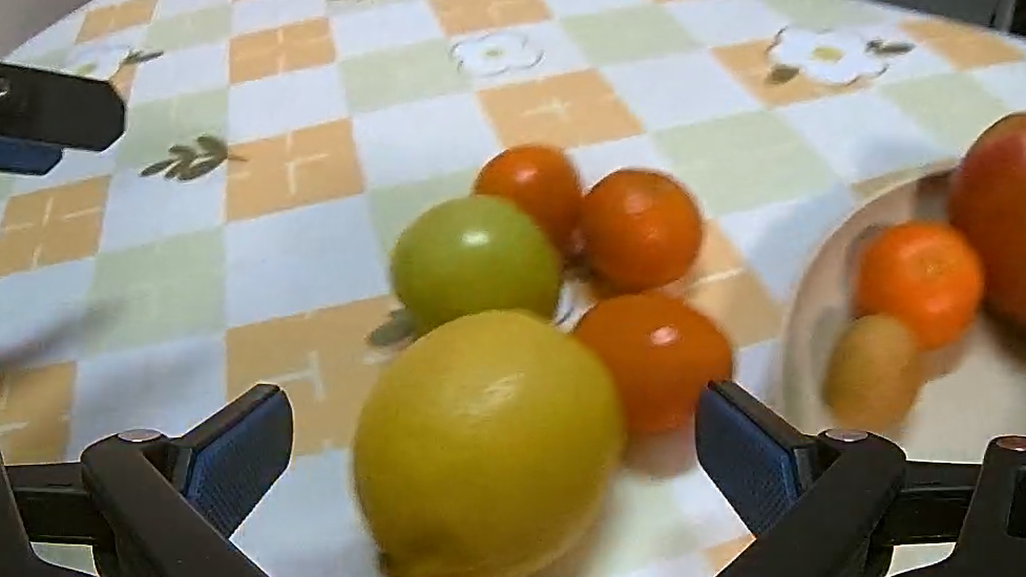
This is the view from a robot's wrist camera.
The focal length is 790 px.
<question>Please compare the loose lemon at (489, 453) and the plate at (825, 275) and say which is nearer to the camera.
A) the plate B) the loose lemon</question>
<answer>B</answer>
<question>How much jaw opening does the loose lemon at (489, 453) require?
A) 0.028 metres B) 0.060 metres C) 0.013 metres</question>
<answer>B</answer>
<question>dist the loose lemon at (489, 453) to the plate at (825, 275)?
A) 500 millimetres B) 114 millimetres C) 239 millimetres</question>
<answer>B</answer>
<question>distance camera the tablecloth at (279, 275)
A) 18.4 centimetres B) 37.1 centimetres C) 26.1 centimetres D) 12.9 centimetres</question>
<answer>C</answer>
